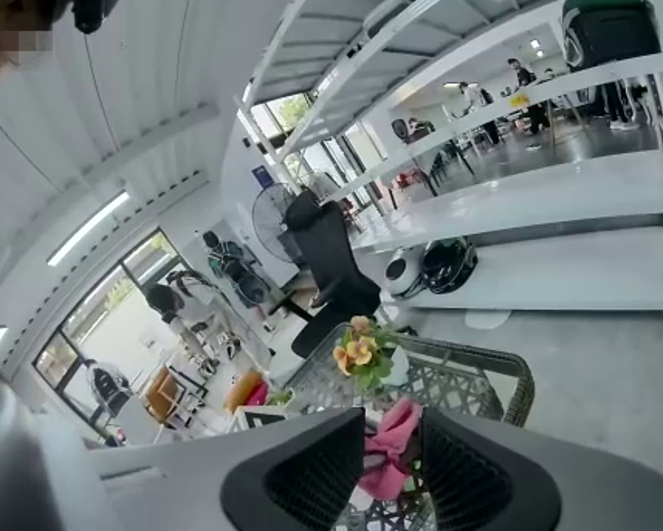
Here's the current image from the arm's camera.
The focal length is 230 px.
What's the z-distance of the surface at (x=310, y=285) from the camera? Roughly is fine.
3.7m

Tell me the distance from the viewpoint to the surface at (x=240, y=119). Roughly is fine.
4.5m

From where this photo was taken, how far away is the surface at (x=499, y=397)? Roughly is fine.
0.3m

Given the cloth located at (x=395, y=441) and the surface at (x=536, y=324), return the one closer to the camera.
the cloth located at (x=395, y=441)

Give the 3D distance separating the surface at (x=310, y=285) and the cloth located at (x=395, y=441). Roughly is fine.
3.4m

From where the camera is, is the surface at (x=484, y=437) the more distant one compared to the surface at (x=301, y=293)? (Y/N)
N

